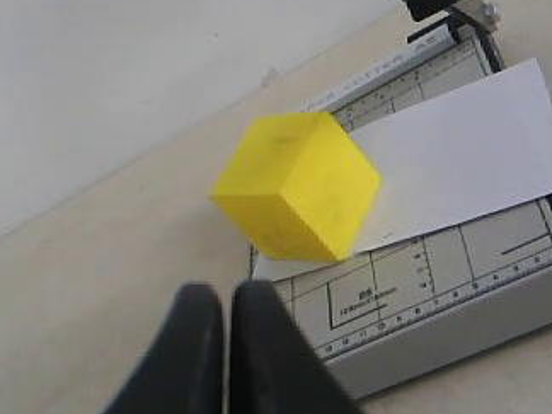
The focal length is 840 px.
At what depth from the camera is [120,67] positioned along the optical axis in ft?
2.405

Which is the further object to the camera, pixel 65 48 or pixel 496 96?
pixel 65 48

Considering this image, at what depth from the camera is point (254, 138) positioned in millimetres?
489

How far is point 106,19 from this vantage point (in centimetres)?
70.0

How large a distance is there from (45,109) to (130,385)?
2.332ft

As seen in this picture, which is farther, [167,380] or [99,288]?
[99,288]

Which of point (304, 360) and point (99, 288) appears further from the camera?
point (99, 288)

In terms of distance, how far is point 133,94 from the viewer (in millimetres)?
752

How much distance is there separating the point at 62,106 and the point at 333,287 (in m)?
0.400

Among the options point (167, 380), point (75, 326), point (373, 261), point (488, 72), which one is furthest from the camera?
point (75, 326)

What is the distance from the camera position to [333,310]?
1.473ft

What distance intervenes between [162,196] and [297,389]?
64.7 centimetres

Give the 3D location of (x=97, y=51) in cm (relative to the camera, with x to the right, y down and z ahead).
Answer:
(-15.7, -13.6, 72.2)

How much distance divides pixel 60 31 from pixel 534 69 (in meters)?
0.412

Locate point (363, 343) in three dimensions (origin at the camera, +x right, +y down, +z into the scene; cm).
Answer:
(4.2, 6.6, 42.3)

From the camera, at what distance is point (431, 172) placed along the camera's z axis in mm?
470

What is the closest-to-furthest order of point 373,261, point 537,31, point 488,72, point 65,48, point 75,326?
point 373,261 < point 488,72 < point 537,31 < point 75,326 < point 65,48

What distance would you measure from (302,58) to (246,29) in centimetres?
5.7

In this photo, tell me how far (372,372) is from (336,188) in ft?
0.321

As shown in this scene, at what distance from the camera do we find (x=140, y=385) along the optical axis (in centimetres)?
8.9

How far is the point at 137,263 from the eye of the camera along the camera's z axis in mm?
679

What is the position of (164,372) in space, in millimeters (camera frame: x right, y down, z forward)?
(-12, 18, 92)

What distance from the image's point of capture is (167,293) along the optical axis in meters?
0.625
